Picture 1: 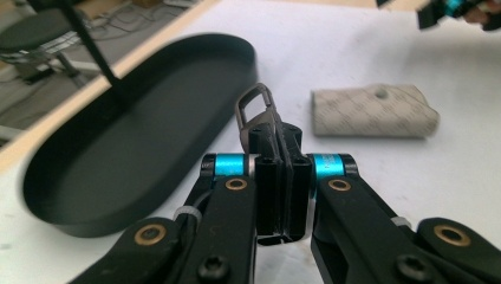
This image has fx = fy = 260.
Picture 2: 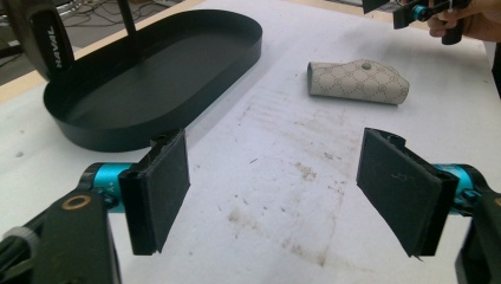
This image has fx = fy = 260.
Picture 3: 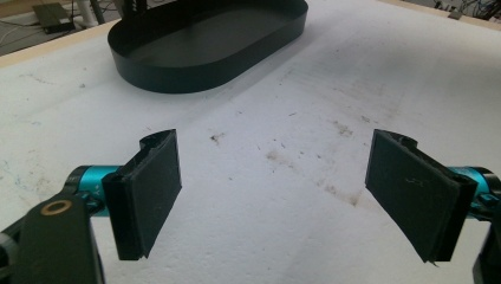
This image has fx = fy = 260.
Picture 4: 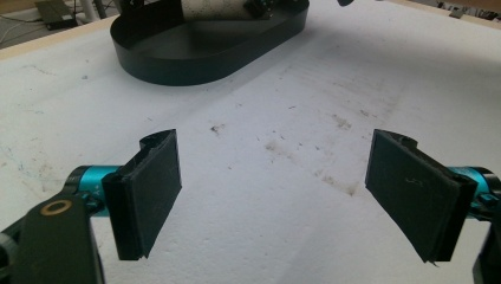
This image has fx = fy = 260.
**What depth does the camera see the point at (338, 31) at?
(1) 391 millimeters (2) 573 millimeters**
1

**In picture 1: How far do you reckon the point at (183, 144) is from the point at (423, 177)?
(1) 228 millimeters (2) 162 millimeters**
1

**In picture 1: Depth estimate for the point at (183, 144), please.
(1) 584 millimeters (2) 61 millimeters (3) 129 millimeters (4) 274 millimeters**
4

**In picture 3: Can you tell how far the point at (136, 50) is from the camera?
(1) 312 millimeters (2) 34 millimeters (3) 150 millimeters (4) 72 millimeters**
1

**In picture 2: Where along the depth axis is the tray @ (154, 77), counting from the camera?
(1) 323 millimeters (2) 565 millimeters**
1

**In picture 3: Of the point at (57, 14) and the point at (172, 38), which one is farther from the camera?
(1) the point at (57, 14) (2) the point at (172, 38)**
1

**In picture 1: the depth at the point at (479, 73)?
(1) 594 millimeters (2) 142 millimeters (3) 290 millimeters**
3

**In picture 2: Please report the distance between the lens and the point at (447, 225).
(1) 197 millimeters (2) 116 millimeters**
1

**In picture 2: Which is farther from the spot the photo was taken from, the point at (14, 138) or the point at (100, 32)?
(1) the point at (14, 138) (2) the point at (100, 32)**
2

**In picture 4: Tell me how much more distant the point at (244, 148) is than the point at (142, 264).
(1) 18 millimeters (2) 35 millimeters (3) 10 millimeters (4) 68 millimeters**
4

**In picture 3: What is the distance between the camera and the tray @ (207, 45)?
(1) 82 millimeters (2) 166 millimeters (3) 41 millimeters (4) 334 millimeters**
4

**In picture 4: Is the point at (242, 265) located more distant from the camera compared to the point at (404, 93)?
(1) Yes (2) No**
2

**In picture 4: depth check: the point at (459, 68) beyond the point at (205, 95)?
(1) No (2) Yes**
2

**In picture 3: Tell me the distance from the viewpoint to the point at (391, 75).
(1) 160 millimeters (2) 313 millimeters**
2

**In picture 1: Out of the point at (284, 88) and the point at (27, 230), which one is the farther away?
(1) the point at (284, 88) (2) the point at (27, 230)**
1

